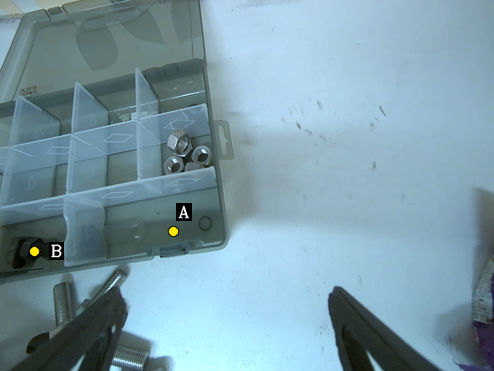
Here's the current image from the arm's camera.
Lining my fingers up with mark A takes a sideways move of 0.057 metres left.
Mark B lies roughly 0.258 metres from the fingertips.
